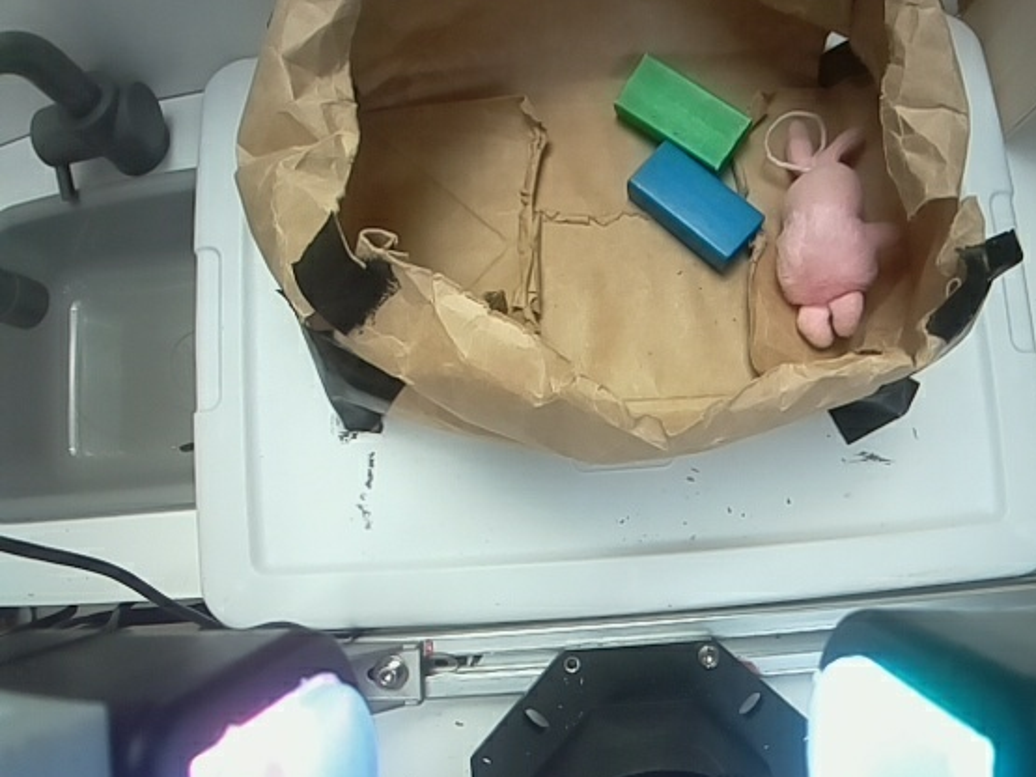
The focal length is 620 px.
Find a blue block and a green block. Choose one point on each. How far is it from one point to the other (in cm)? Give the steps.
Blue block: at (674, 189), depth ≈ 28.7 cm
Green block: at (669, 107), depth ≈ 28.9 cm
Difference in the image plane ≈ 4.1 cm
Depth difference = 28.9 - 28.7 = 0.2 cm
Total distance = √(difference in the image plane² + depth difference²) = √(4.1² + 0.2²) = 4.1 cm
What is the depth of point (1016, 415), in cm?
29.0
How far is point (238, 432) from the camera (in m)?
0.29
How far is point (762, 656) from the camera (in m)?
0.28
